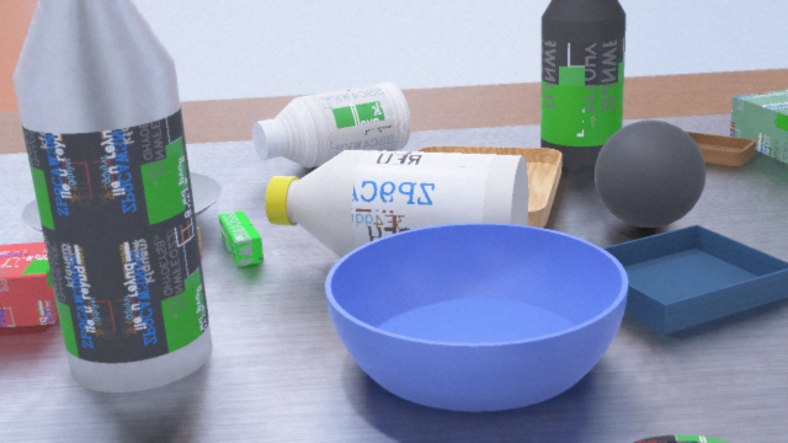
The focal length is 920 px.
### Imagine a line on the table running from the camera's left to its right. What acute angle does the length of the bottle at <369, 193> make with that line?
16°

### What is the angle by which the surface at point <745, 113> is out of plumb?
0°

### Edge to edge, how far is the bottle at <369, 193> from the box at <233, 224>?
9 mm

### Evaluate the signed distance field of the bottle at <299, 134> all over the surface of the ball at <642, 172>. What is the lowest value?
198 mm

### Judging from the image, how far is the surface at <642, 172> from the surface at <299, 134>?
276 mm

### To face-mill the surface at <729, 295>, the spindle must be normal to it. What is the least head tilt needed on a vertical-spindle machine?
90°

